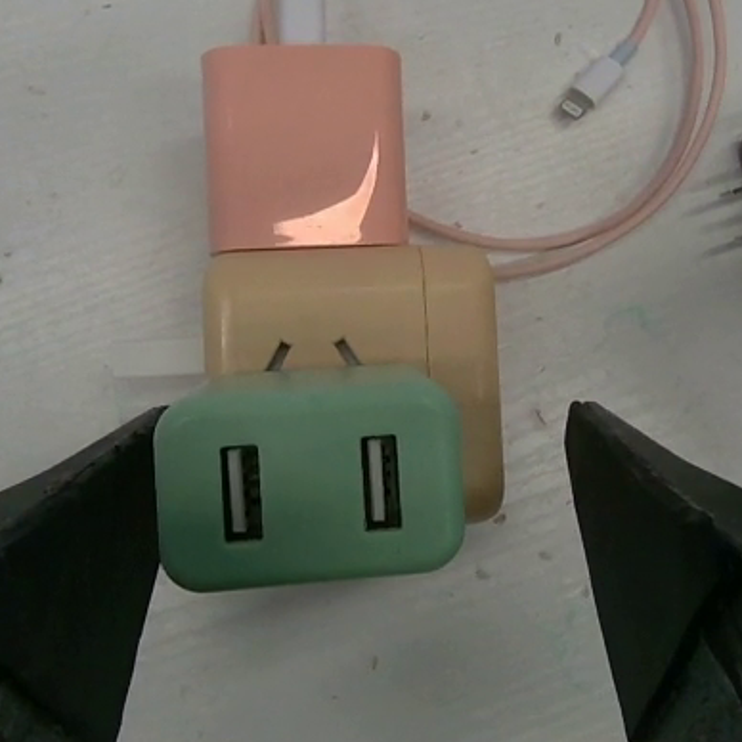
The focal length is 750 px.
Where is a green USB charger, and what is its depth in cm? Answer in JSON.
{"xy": [297, 477], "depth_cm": 10.4}
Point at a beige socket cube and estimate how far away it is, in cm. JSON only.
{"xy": [402, 305], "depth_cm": 14.4}
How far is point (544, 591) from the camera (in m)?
0.203
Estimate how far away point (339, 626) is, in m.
0.195
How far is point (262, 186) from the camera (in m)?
0.150
